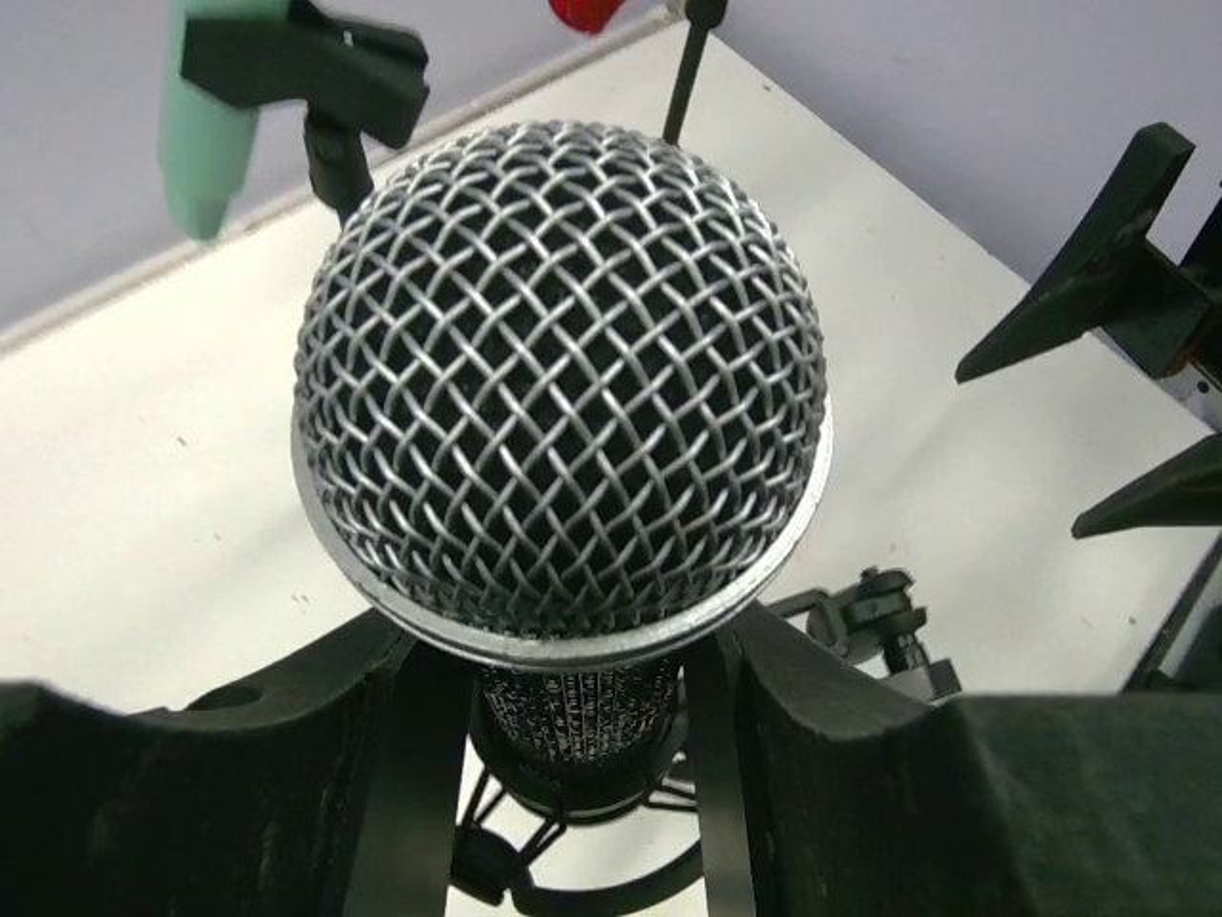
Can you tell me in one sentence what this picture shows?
A gripper with dark fingers holds a microphone with a silver mesh head above a white surface, with other black equipment and a pale green object around it.

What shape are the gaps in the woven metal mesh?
Roughly diamond-shaped

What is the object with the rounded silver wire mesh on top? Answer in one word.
Microphone

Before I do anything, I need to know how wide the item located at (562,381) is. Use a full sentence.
The real-world width of the item located at (562,381) is close to 5.8 centimeters.

